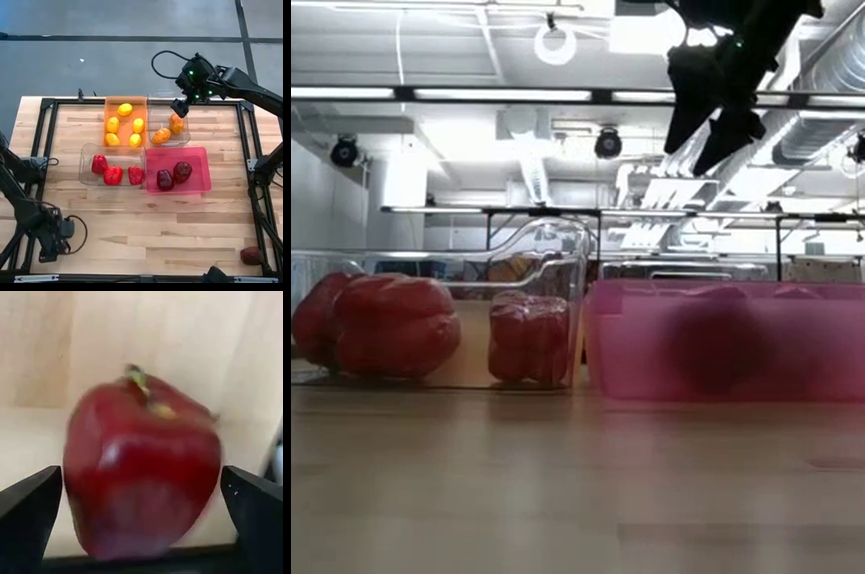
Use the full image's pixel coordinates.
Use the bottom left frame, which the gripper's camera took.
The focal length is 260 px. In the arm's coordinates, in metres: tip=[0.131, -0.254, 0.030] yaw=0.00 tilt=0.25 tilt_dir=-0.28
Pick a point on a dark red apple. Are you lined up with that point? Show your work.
Dark red apple: at (139, 468)
Where the gripper would land: (119, 435)
Error right in the picture ≈ -0.007 m, ignoring height (the point only appears right of the landing spot because of the viewpoint)
Error up in the picture ≈ 0.017 m, ignoring height (the point only appears below the landing spot because of the viewpoint)
Picture right, in the arm's axes = (cos(yaw), sin(yaw)) = (cos(0.00), sin(0.00)) = (1.000, 0.000)
Picture up, in the arm's axes = (-sin(yaw), cos(yaw)) = (0.000, 1.000)
Move = error right × picture right + error up × picture up = -0.007 × (1.000, 0.000) + 0.017 × (0.000, 1.000) = (-0.007, 0.017) m
Goal = tip + move = (0.131, -0.254) + (-0.007, 0.017) = (0.124, -0.237) m
Distance to move = √((-0.007)² + 0.017²) = 0.018 m
Lined up (within 0.02 m)? 0.018 < 0.02, so yes
